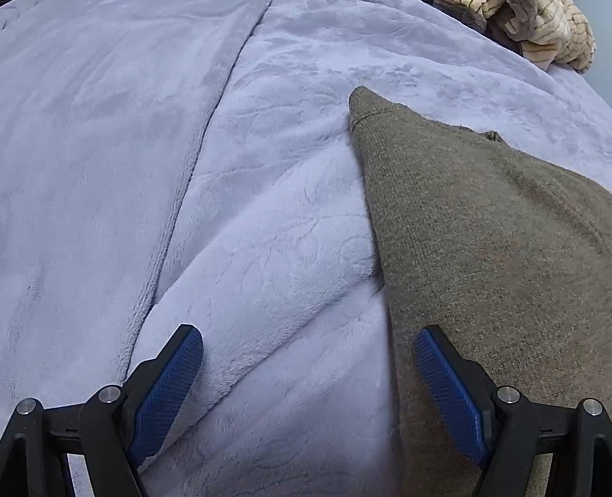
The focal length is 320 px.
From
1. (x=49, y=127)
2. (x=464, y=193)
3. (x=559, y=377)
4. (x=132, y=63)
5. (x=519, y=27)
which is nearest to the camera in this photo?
(x=559, y=377)

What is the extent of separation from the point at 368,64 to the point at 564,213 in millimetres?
193

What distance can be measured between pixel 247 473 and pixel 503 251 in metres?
0.149

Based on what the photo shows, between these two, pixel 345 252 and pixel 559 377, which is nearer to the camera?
pixel 559 377

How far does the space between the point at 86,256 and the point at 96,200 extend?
0.037 m

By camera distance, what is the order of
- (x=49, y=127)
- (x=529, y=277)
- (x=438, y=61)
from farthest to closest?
(x=438, y=61)
(x=49, y=127)
(x=529, y=277)

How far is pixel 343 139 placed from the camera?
199 mm

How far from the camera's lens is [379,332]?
0.466 ft

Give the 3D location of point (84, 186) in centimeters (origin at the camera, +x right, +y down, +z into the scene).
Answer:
(-13.6, -3.7, 16.1)

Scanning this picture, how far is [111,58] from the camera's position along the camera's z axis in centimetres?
22.3

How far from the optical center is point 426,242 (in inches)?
5.60

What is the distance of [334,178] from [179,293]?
10.4 centimetres

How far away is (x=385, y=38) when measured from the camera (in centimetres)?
29.5

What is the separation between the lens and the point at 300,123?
203mm

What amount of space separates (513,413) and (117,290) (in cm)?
16.6

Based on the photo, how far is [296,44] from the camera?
26.8cm

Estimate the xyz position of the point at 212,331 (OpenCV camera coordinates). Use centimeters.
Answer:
(-3.9, 3.5, 12.9)

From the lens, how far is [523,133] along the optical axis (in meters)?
0.223

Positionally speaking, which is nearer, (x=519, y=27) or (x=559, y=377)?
(x=559, y=377)

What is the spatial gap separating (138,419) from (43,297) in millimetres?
116

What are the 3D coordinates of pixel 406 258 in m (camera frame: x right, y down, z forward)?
(0.046, 0.005, 0.144)

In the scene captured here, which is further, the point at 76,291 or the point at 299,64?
the point at 299,64

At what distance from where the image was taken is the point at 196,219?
16.7 centimetres
